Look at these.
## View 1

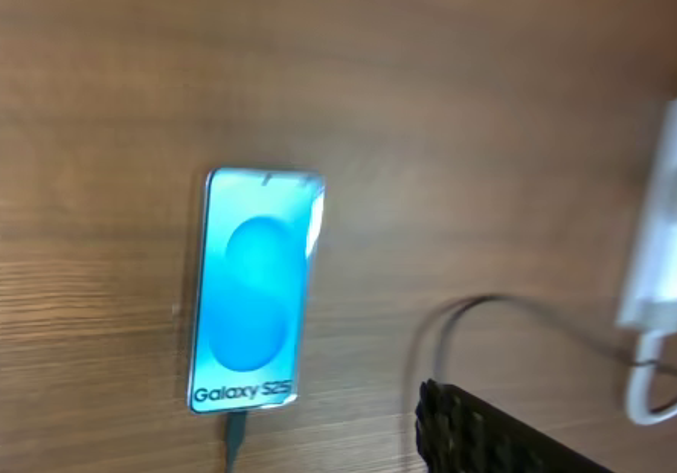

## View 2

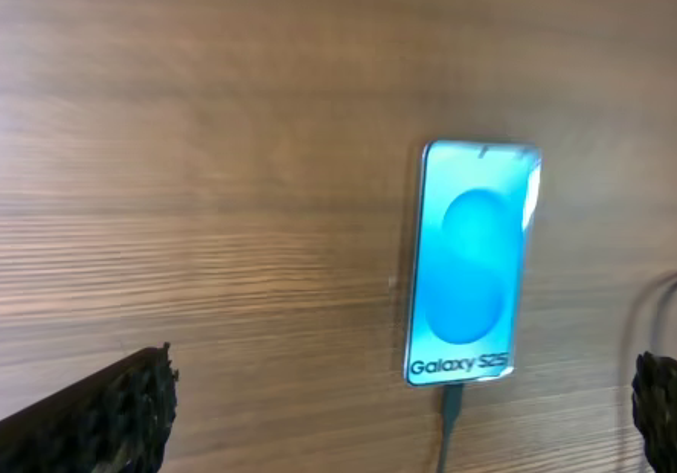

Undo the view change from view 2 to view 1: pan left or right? Left.
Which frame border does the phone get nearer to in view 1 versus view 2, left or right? Left.
